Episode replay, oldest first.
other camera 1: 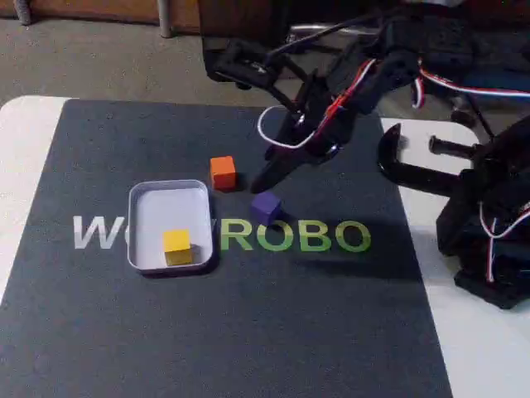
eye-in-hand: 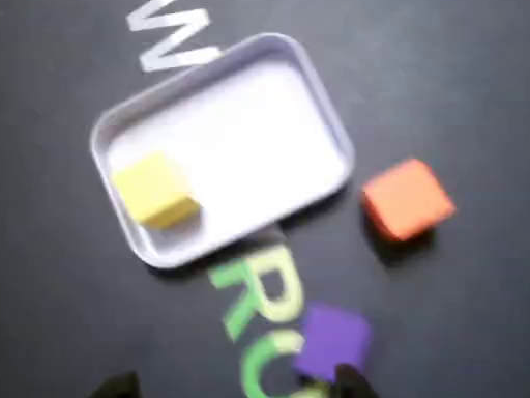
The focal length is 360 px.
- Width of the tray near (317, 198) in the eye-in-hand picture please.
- 12.2 cm
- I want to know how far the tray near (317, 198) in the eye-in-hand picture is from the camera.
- 17.8 cm
